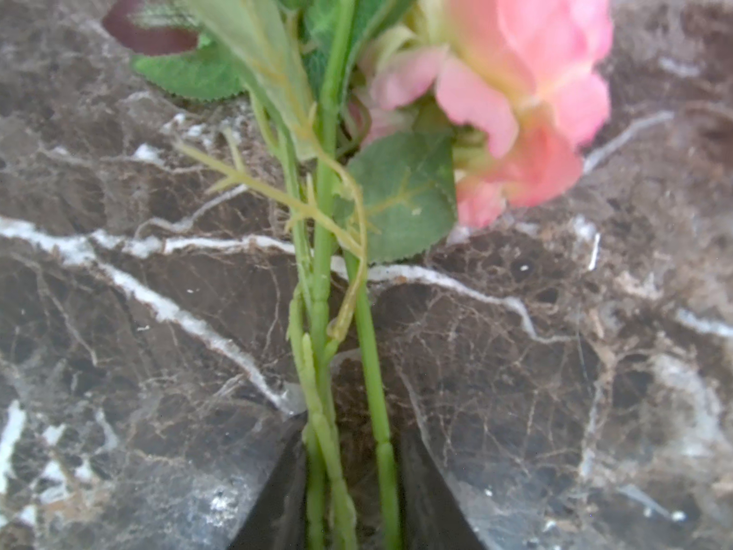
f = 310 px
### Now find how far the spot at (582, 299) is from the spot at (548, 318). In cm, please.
1.4 cm

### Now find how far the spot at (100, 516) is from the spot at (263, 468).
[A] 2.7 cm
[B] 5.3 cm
[B] 5.3 cm

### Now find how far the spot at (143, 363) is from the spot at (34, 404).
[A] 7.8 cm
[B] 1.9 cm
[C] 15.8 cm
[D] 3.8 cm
[D] 3.8 cm

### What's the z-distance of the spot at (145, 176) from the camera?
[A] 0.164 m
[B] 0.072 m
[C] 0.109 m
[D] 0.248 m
[C] 0.109 m

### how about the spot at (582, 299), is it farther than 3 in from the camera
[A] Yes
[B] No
[A] Yes

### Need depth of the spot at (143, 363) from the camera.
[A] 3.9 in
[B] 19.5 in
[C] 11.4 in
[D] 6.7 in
[A] 3.9 in

